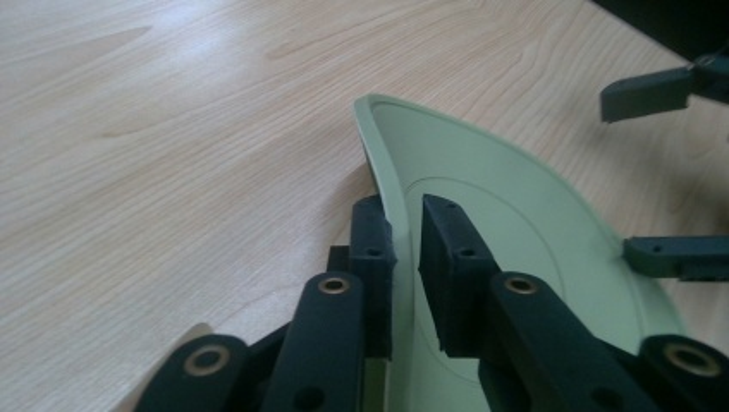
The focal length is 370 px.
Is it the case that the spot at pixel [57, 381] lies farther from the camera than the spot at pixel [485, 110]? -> no
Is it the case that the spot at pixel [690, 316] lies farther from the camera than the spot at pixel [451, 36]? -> no
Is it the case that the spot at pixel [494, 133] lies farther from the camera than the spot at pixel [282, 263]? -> yes
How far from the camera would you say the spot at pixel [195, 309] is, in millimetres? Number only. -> 133
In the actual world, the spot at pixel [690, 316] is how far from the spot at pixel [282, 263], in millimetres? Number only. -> 197
